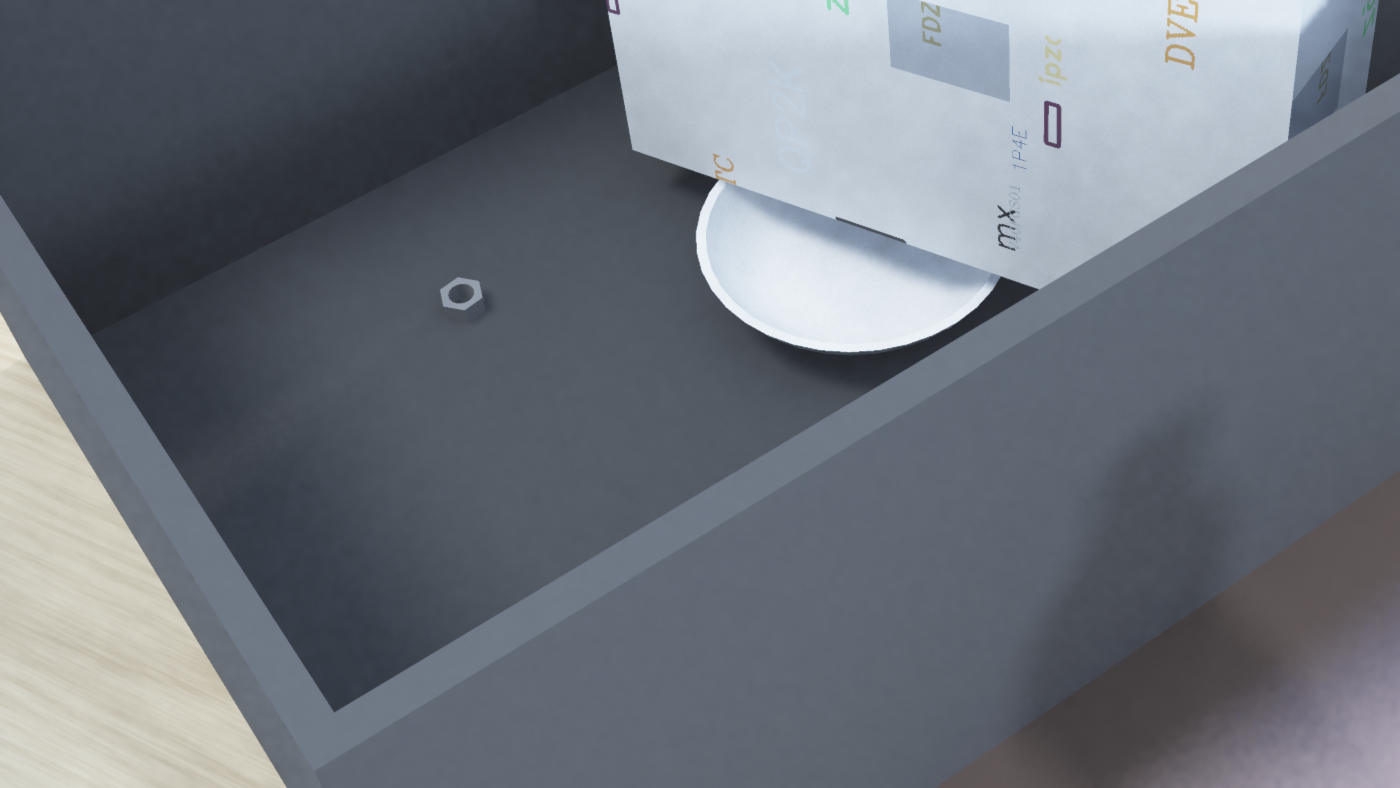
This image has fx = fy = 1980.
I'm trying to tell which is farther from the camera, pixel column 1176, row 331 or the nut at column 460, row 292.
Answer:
nut at column 460, row 292
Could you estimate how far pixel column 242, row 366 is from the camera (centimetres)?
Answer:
63.4
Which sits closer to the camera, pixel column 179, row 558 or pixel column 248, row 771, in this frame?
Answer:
pixel column 179, row 558
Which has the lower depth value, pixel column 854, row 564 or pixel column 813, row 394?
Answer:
pixel column 854, row 564
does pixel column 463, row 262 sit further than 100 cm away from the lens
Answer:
no
